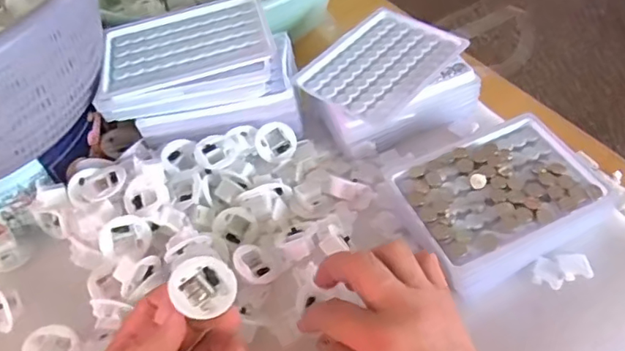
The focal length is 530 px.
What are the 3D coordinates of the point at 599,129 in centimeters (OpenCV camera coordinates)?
(80.4, -12.8, 144.2)

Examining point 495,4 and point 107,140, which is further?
point 495,4

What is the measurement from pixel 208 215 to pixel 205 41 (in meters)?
0.14

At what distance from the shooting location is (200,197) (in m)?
0.41

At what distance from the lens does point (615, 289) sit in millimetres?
340

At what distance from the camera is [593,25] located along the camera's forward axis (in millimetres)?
1703

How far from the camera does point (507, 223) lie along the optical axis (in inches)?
13.49

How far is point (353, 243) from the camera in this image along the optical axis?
0.39 metres

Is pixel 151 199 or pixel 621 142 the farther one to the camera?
pixel 621 142

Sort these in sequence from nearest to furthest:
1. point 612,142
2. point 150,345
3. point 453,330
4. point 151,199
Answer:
point 150,345 → point 453,330 → point 151,199 → point 612,142

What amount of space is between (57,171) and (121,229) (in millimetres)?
99

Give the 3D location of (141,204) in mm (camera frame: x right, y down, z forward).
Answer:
(-122, 21, 391)

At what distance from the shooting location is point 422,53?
45.5 centimetres

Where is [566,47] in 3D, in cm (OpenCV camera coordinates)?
(79.5, -40.3, 161.5)

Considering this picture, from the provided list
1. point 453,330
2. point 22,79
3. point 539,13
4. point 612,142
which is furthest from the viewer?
point 539,13

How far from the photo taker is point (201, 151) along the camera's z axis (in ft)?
1.40

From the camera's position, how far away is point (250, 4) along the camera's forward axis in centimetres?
45.1

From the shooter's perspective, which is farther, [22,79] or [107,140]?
[107,140]

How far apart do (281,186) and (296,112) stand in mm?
66

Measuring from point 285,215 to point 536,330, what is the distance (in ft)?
0.64

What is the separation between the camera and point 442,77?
443 millimetres

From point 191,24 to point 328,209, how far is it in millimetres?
191

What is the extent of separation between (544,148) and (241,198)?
230 millimetres
